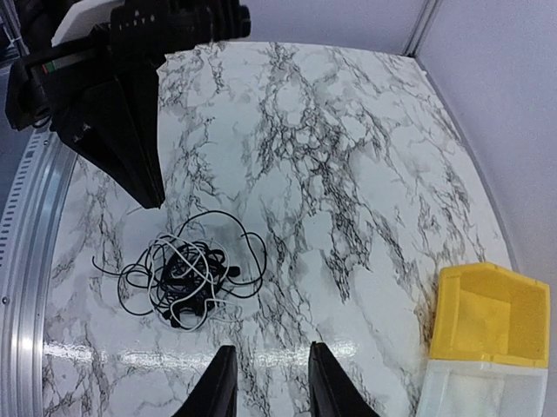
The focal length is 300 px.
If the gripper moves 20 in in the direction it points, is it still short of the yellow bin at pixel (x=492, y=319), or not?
No
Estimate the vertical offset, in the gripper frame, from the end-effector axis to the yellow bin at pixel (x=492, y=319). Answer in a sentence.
The gripper's vertical error to the yellow bin at pixel (x=492, y=319), expressed in its own frame, is 8.3 in down.
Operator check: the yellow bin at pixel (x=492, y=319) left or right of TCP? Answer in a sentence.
In this image, the yellow bin at pixel (x=492, y=319) sits on the gripper's right.
